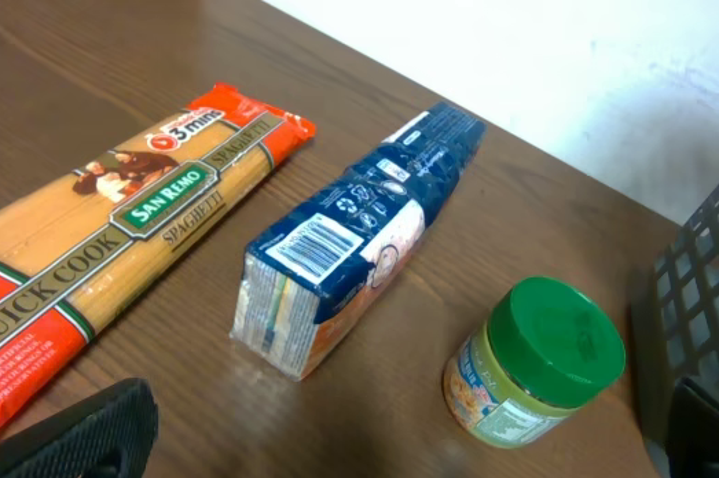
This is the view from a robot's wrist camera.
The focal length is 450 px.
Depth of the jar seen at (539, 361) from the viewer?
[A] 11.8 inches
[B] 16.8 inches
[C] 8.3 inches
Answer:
C
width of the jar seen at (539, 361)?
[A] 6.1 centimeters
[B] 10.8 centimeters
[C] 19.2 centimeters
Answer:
A
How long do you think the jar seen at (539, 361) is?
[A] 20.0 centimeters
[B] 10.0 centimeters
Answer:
B
